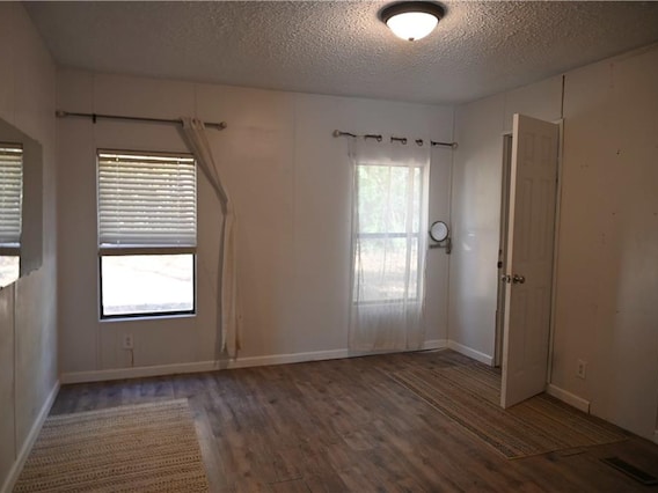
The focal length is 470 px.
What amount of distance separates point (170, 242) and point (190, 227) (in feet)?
0.68

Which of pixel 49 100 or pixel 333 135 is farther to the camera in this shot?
pixel 333 135

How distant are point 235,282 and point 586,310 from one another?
9.05 feet

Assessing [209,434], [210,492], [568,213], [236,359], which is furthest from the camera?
[236,359]

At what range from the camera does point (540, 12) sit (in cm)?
258

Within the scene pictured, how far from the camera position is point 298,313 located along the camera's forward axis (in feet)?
14.6

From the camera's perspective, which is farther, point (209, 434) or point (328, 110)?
point (328, 110)

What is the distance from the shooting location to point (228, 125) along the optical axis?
4.12 metres

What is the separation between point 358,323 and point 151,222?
2.12 meters

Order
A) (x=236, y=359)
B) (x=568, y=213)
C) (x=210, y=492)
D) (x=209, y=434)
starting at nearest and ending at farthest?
(x=210, y=492), (x=209, y=434), (x=568, y=213), (x=236, y=359)

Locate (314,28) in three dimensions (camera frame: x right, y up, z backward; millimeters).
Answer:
(-86, 1293, -2809)

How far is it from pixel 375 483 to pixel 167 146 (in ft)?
9.84

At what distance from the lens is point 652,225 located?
303cm

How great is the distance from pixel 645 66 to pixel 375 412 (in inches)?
114

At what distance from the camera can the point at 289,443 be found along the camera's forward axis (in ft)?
9.46

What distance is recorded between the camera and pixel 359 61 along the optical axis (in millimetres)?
3454

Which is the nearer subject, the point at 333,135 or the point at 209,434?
the point at 209,434

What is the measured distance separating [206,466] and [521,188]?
274cm

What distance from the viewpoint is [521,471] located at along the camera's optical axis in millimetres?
2631

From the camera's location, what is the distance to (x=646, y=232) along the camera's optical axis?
121 inches

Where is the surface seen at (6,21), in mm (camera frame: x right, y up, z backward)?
(-1552, 1084, -2253)

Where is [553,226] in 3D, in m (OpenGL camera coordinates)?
(1.73, 0.16, -3.71)

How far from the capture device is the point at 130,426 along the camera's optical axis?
3.06 m
